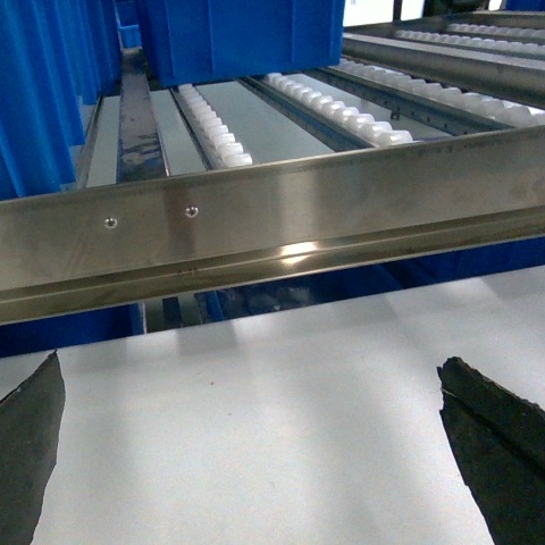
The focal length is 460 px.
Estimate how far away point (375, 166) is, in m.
0.32
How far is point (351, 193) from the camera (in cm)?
32.9
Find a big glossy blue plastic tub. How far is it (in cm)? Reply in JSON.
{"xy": [195, 40], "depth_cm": 72.1}
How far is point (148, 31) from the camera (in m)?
0.73
